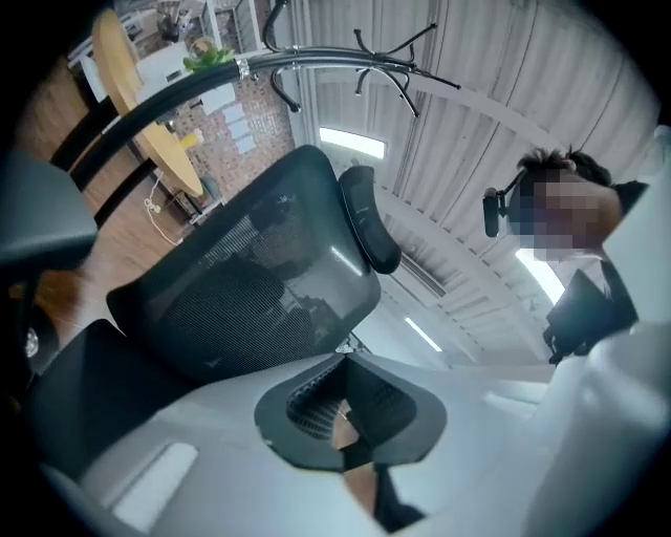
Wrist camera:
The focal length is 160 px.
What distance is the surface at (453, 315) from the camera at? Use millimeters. Close to 2808 millimeters.
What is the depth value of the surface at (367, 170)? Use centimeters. Approximately 35.3 centimeters.
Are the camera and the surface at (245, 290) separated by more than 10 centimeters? Yes
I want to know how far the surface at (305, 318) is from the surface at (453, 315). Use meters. Straight line: 3.558 meters.
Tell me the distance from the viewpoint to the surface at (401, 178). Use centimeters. The depth is 202.1 centimeters.
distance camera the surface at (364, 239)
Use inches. Roughly 17.0 inches.
